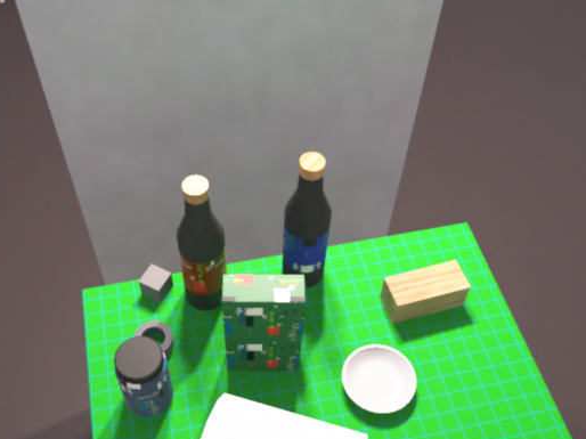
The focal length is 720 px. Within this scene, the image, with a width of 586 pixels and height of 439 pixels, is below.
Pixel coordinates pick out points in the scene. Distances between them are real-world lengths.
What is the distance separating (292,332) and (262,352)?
63mm

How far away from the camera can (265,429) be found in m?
0.517

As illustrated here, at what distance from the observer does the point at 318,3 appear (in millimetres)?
1021

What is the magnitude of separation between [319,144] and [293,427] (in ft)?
2.579

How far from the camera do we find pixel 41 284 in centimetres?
204.5

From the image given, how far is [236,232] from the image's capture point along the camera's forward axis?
1399 millimetres

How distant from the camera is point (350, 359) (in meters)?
0.926

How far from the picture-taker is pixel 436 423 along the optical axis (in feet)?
2.941

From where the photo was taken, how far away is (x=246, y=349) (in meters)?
0.881

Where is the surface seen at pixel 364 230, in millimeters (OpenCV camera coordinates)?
(148, 24, 1502)

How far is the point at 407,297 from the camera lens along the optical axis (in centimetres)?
95.2

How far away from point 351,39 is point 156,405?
1.975ft

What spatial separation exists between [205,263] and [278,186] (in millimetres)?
452

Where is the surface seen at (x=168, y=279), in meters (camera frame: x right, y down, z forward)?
(-0.171, 0.083, 0.976)

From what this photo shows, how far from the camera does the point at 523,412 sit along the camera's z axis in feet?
2.988

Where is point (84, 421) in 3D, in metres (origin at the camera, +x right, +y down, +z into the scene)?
(-0.530, 0.514, 1.803)
